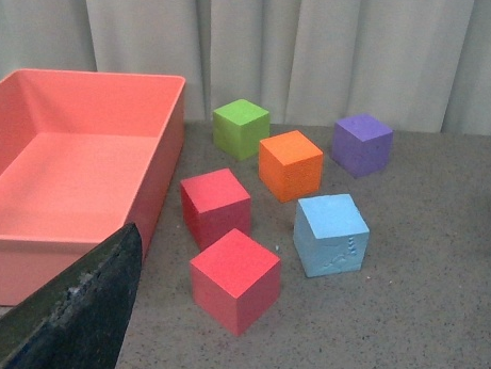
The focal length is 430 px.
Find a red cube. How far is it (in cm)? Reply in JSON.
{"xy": [235, 273], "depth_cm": 37.5}
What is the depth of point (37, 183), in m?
0.553
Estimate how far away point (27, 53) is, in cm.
65.0
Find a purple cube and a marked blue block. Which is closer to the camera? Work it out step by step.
Purple cube: pixel (363, 140), depth ≈ 57.7 cm
Marked blue block: pixel (330, 229), depth ≈ 42.8 cm
Comparison: 42.8 < 57.7
Closer to the camera: marked blue block
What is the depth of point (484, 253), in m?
0.495
